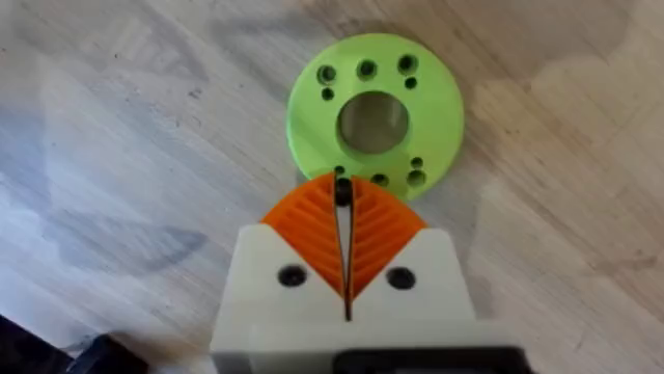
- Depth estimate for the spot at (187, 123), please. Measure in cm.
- 21.6 cm.
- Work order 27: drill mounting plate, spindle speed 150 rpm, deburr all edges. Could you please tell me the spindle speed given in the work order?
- 150 rpm
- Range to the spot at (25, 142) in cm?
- 22.7 cm.
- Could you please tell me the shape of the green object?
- A round, flat ring
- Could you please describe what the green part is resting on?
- The green part is on a light, wood-like surface.
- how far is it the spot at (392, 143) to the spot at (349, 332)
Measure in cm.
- 12.7 cm.
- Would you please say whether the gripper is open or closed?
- The gripper is closed, or very nearly so.
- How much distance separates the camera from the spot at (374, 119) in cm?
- 20.9 cm.
